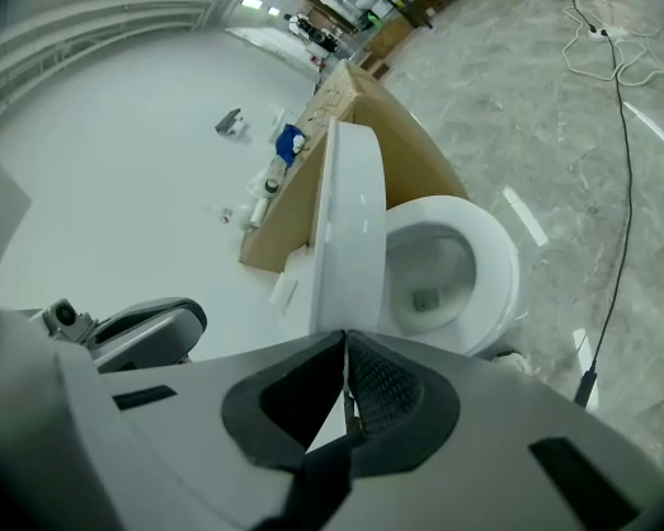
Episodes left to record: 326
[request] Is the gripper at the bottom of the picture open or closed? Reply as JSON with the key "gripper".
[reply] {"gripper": "closed"}
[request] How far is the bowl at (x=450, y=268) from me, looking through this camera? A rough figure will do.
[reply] The bowl at (x=450, y=268) has a depth from the camera of 501 mm.
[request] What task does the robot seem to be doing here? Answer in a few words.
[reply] Possibly cleaning or handling a toilet
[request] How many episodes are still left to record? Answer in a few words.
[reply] 326 episodes
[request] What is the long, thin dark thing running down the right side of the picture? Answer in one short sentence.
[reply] It is a black cable lying on the floor.
